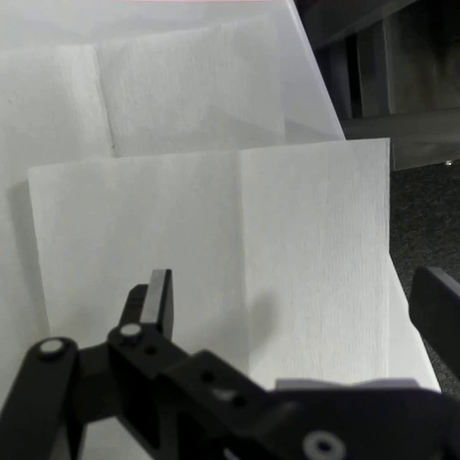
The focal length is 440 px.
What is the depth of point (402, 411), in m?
0.08
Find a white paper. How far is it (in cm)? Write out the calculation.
Position in the image: (190, 77)
Edge pixels: (104, 97), (279, 81)
Size in pixels = √((279 - 104)² + (97 - 81)²) = 176 px
Physical size ≈ 7.2 cm
Depth = focal length · physical size / size in pixels = 440 · 7.2 / 176 = 18.0 cm
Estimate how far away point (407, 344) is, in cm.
21.8
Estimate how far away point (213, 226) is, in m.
0.19
